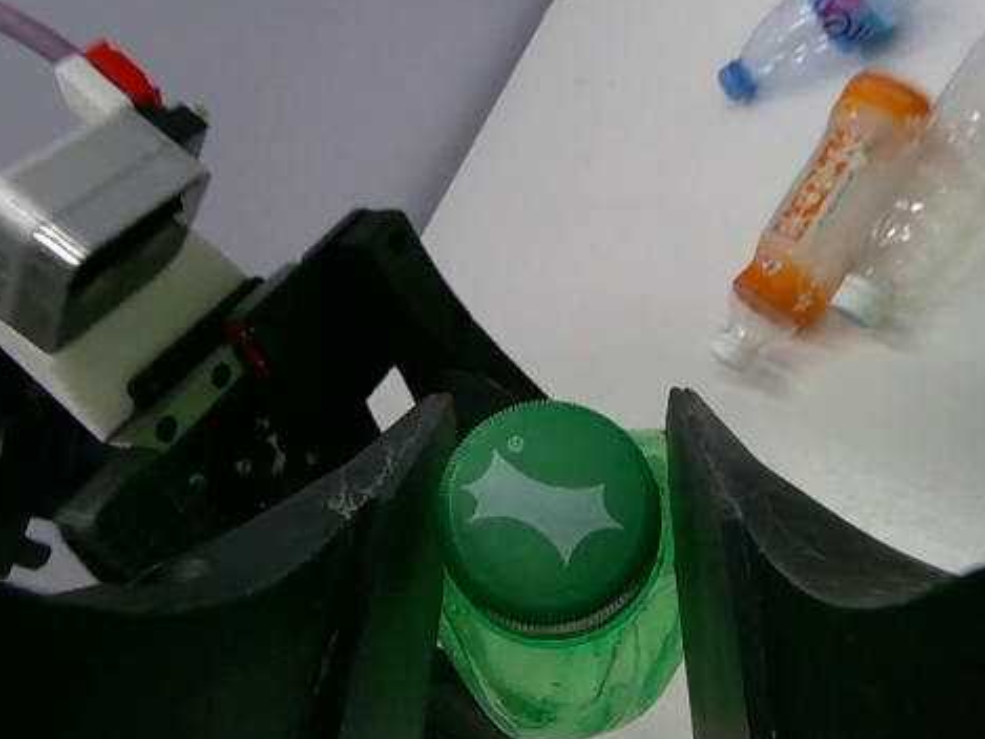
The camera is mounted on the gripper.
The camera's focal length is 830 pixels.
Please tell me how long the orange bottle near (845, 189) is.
21.3 centimeters
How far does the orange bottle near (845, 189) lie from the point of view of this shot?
52.4 centimeters
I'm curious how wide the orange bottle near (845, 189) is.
5.8 centimeters
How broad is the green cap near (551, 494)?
3.1 centimeters
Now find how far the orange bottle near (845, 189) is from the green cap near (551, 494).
45.1 centimeters
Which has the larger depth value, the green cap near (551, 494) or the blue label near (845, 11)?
the blue label
